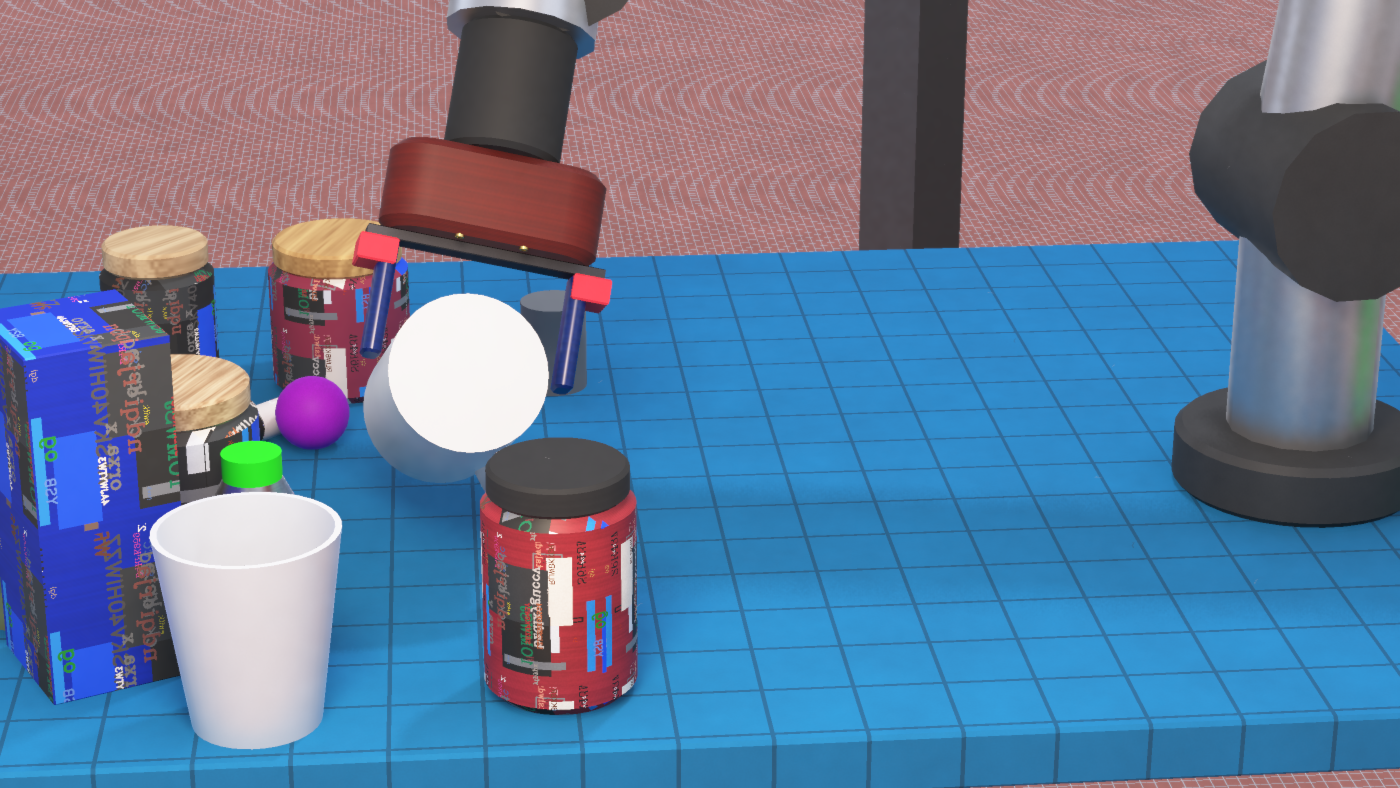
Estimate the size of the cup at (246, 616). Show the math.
Physical size ≈ 12.2 cm
Edges: (246, 492), (246, 748)
Size in pixels = 748 - 492 = 256 px
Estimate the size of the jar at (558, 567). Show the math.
Physical size ≈ 13.1 cm
Edges: (558, 437), (559, 714)
Size in pixels = √((559 - 558)² + (714 - 437)²) = 277 px
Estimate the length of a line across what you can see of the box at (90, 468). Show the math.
Physical size ≈ 19.2 cm
Edges: (90, 293), (90, 696)
Size in pixels = 696 - 293 = 403 px
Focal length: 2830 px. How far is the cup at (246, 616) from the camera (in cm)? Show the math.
Distance from the camera = focal length × physical size / size in pixels = 2830 × 12.2 / 256 = 134.9 cm
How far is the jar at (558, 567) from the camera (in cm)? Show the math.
Distance from the camera = focal length × physical size / size in pixels = 2830 × 13.1 / 277 = 133.8 cm
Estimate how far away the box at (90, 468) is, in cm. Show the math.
Distance from the camera = focal length × physical size / size in pixels = 2830 × 19.2 / 403 = 134.8 cm
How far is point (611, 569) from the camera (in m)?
1.312
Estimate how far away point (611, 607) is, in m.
1.319
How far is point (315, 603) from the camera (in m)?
1.285
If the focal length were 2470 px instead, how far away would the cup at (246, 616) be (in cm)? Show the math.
Distance from the camera = focal length × physical size / size in pixels = 2470 × 12.2 / 256 = 117.7 cm
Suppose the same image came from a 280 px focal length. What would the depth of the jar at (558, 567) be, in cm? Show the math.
Distance from the camera = focal length × physical size / size in pixels = 280 × 13.1 / 277 = 13.2 cm
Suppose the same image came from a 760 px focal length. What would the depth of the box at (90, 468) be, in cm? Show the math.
Distance from the camera = focal length × physical size / size in pixels = 760 × 19.2 / 403 = 36.2 cm
